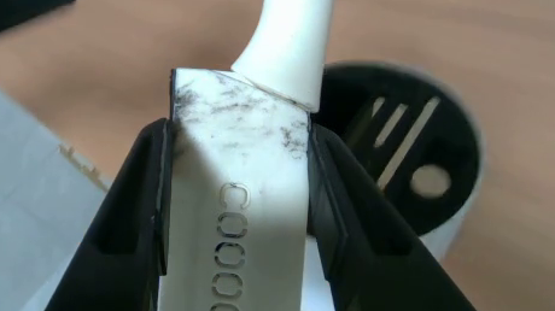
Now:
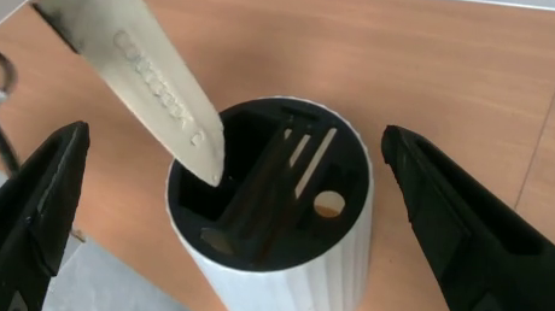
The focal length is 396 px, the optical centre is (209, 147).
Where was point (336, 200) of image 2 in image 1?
[438, 179]
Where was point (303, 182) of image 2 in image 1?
[399, 155]
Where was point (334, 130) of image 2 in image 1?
[437, 101]
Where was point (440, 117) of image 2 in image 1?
[528, 102]
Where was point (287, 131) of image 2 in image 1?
[379, 100]
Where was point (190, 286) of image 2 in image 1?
hidden
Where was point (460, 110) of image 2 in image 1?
[552, 95]
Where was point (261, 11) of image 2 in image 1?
out of view
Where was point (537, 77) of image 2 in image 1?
out of view
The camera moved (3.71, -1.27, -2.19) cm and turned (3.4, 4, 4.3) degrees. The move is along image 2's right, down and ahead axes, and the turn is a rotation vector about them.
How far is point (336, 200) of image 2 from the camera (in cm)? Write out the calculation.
Match in image 1: (438, 179)
Lens distortion: small
With the camera's turn undone = (438, 179) rotated by (-3.4, -4, -4.3) degrees = (406, 185)
Disparity in x = 406 - 336 = 70 px
Pixels from centre = 406 - 209 = 197 px
Depth = (focal length * move right - pixels from centre * move ahead) / disparity = (396 * 3.71 - 197 * (-2.19)) / 70 = (1469.16 - (-431.43)) / 70 = 1900.59 / 70 = 27.2 cm
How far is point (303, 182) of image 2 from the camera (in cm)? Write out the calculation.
Match in image 1: (399, 155)
Lens distortion: small
With the camera's turn undone = (399, 155) rotated by (-3.4, -4, -4.3) degrees = (367, 165)
Disparity in x = 367 - 303 = 64 px
Pixels from centre = 367 - 209 = 158 px
Depth = (focal length * move right - pixels from centre * move ahead) / disparity = (396 * 3.71 - 158 * (-2.19)) / 64 = (1469.16 - (-346.02)) / 64 = 1815.18 / 64 = 28.4 cm
